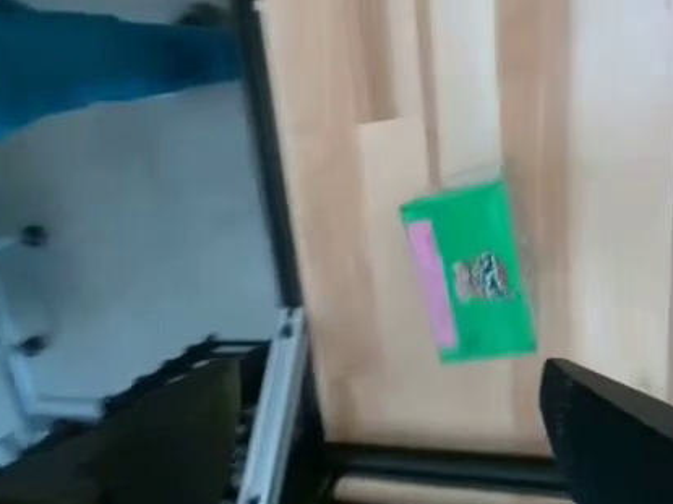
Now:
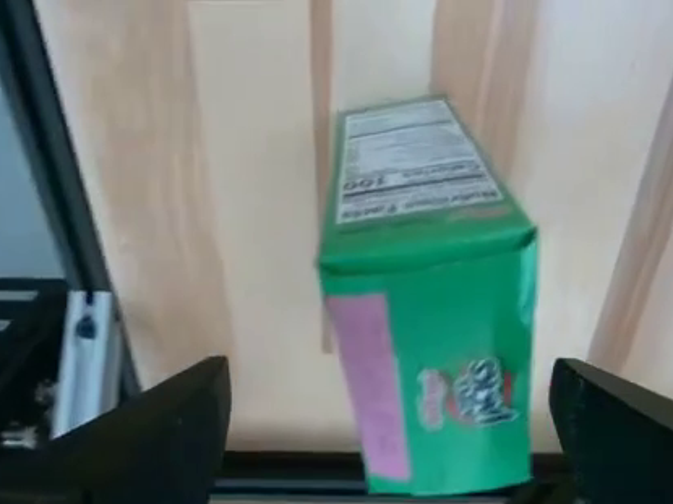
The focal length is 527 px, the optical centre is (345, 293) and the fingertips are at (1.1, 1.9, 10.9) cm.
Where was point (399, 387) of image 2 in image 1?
[443, 276]
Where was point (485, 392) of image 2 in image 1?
[489, 274]
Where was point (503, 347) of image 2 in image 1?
[492, 245]
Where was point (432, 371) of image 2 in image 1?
[459, 263]
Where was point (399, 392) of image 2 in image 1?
[444, 279]
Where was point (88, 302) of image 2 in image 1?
[289, 315]
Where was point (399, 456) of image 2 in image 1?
[449, 326]
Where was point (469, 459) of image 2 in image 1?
[490, 325]
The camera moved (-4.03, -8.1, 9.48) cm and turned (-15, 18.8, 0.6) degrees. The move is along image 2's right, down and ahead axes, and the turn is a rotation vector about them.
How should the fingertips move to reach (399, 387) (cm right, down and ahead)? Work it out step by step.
In image 1: (443, 276)
Lens distortion: small
Corrected for the turn = (443, 276) rotated by (15, -18.8, -0.6) degrees = (267, 133)
Parallax in y = 133 - 387 = -254 px
Pixels from centre = 133 - 293 = -160 px
Depth = (focal length * move down - pixels from centre * move ahead) / parallax = (527 * (-8.1) - (-160) * 9.48) / (-254) = (-4268.7 - (-1516.8)) / (-254) = -2751.9 / (-254) = 10.8 cm
Right of the camera = (x - centre x) * depth / focal length = (399 - 345) * 10.8 / 527 = 1.1 cm
Down from the camera = (y - centre y) * depth / focal length = (387 - 293) * 10.8 / 527 = 1.9 cm
From the fingertips = (right, down, depth) - fingertips = (1.1, 1.9, 10.8) - (1.1, 1.9, 10.9) = (0.0, 0.0, -0.1) cm
Would the fingertips close on that exact spot? yes
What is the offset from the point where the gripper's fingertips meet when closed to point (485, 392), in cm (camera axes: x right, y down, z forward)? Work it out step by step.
In image 1: (489, 274)
Lens distortion: small
Corrected for the turn = (489, 274) rotated by (15, -18.8, -0.6) degrees = (313, 133)
Parallax in y = 133 - 392 = -259 px
Pixels from centre = 133 - 293 = -160 px
Depth = (focal length * move down - pixels from centre * move ahead) / parallax = (527 * (-8.1) - (-160) * 9.48) / (-259) = (-4268.7 - (-1516.8)) / (-259) = -2751.9 / (-259) = 10.6 cm
Right of the camera = (x - centre x) * depth / focal length = (485 - 345) * 10.6 / 527 = 2.8 cm
Down from the camera = (y - centre y) * depth / focal length = (392 - 293) * 10.6 / 527 = 2.0 cm
From the fingertips = (right, down, depth) - fingertips = (2.8, 2.0, 10.6) - (1.1, 1.9, 10.9) = (1.7, 0.1, -0.3) cm
Would the fingertips close on that exact spot? yes
